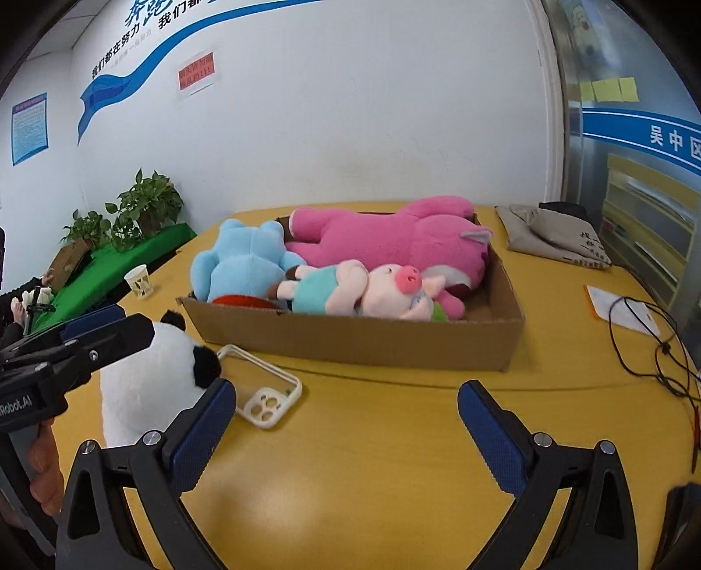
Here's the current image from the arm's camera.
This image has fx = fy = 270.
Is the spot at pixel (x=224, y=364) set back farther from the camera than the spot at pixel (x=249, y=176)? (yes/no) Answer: No
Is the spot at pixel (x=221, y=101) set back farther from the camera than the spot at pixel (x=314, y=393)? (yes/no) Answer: Yes
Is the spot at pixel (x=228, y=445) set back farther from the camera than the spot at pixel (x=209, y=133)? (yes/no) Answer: No
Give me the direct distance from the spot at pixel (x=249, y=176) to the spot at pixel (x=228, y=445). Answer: Roughly 104.9 centimetres
